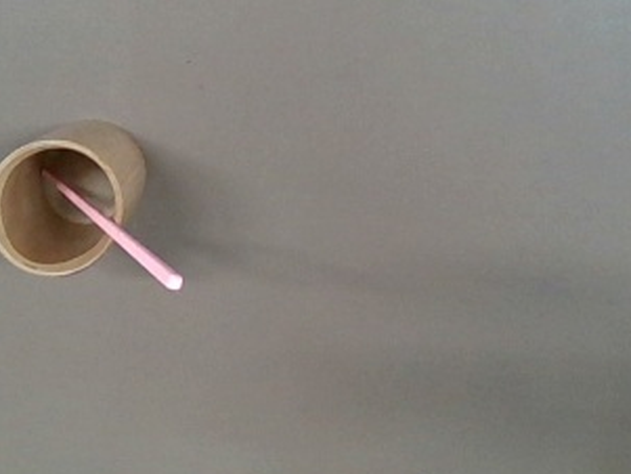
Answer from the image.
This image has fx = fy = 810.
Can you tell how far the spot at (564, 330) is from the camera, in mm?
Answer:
About 646 mm
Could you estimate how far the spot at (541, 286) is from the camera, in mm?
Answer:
About 635 mm
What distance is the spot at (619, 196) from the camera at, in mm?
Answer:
About 624 mm
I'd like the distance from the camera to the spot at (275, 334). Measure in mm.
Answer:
About 625 mm
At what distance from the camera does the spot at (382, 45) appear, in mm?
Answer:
About 579 mm
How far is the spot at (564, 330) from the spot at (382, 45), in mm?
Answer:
About 261 mm
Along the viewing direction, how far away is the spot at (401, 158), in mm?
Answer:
About 600 mm
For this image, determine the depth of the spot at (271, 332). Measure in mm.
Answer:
About 624 mm
